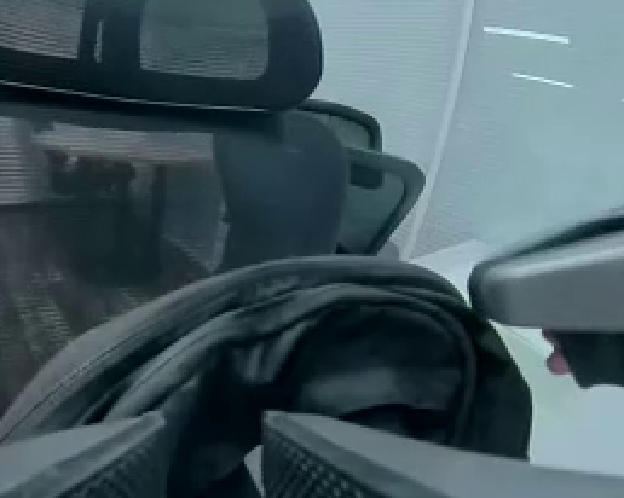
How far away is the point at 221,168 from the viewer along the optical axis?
331mm

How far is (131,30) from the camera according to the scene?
25.1 centimetres

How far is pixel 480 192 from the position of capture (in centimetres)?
123.6

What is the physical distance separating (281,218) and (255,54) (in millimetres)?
168

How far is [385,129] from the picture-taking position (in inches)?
54.92

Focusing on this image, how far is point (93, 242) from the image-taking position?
26.0 centimetres

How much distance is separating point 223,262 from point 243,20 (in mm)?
234

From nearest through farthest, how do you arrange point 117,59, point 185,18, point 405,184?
point 117,59, point 185,18, point 405,184

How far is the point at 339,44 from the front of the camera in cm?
143.9

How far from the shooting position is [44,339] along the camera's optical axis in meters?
0.240

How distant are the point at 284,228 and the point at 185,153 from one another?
13.5 cm

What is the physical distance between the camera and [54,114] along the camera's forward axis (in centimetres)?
22.1

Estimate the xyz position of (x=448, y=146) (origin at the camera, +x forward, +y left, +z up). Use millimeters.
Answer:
(1272, -485, 349)

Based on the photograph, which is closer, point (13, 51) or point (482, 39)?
point (13, 51)

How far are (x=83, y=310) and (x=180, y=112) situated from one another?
197 mm

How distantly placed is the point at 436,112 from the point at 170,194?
1.206m

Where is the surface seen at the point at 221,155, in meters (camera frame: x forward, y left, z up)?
(0.329, 0.083, 0.089)

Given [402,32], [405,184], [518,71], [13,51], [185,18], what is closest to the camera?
[13,51]

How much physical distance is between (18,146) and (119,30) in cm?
13.1

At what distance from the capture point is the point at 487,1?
109.2 cm

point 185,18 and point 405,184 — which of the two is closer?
point 185,18

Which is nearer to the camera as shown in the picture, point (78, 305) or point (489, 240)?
point (78, 305)

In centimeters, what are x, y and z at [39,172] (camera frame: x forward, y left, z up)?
(22.0, 20.3, 5.9)
